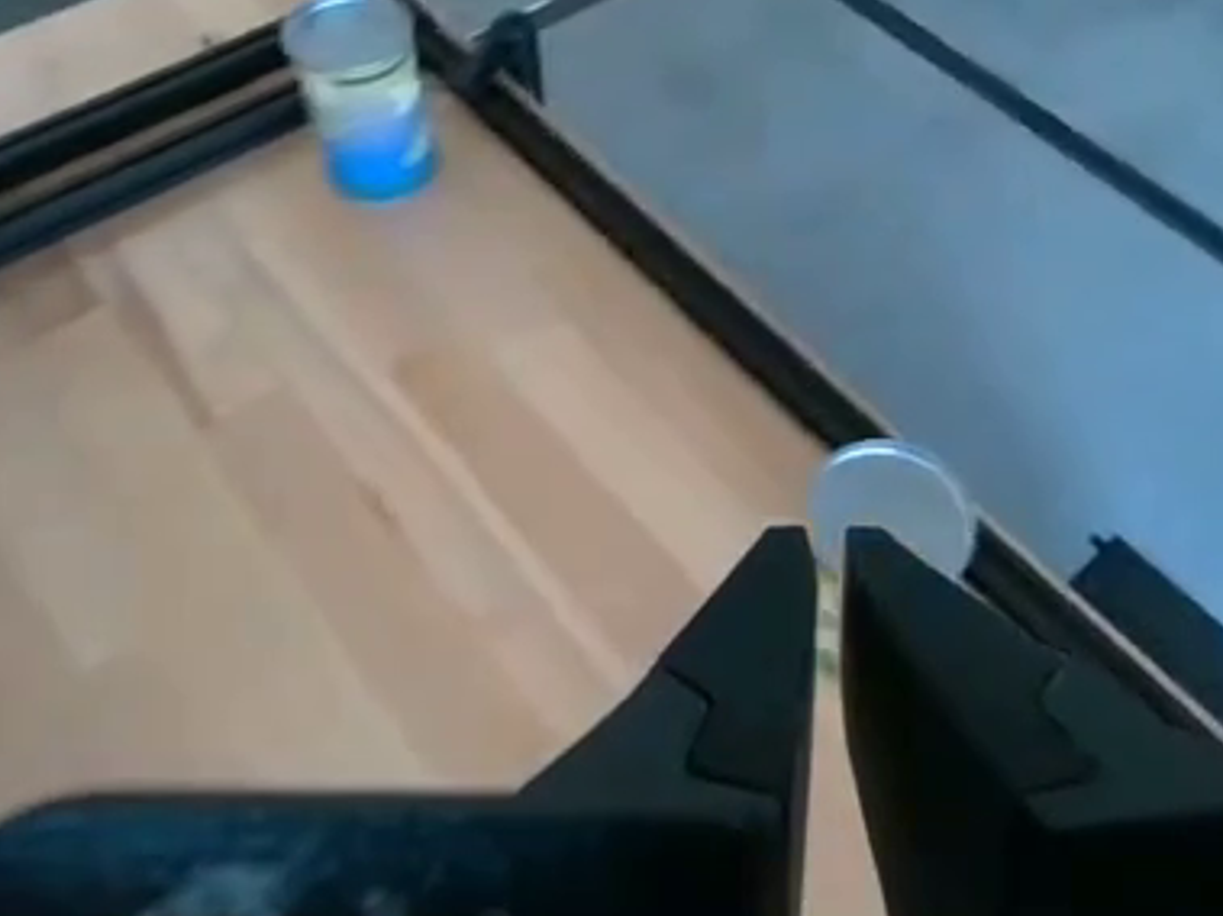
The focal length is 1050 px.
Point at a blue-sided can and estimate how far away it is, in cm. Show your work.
Location: (346, 33)
Endpoints: (309, 104), (420, 84)
Span in the image = sqrt((420 - 309)^2 + (104 - 84)^2) = 113 px
True span ≈ 5.9 cm
Depth = focal length * true span / span in the image = 1050 * 5.9 / 113 = 54.8 cm
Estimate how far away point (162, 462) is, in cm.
51.4
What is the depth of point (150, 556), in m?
0.49
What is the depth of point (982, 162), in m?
1.84
